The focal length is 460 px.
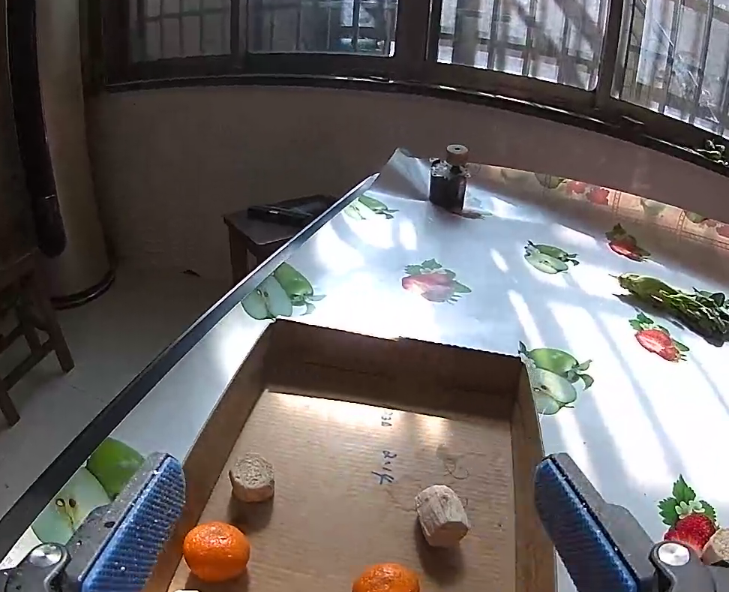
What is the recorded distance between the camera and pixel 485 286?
0.51 meters

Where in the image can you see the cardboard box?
[532,459]

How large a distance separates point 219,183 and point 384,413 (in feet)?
4.96

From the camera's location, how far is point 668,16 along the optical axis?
99.6 cm

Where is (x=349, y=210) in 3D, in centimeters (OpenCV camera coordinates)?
(-2.0, -11.7, 62.1)

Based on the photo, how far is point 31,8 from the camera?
1.08 meters

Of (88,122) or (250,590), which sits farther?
(88,122)

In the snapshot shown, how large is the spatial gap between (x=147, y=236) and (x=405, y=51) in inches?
52.13

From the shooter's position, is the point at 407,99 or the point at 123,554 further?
the point at 407,99

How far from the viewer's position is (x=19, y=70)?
1189 millimetres

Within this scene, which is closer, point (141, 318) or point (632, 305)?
point (632, 305)

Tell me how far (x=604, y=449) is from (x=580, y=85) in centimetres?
132.6

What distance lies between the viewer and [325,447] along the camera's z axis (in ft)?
0.98

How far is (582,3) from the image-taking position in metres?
1.10

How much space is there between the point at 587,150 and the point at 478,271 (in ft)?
3.06

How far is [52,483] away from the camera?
0.23m

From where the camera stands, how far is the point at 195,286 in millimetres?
1878

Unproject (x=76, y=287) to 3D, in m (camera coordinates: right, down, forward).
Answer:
(-1.227, -0.053, 1.697)
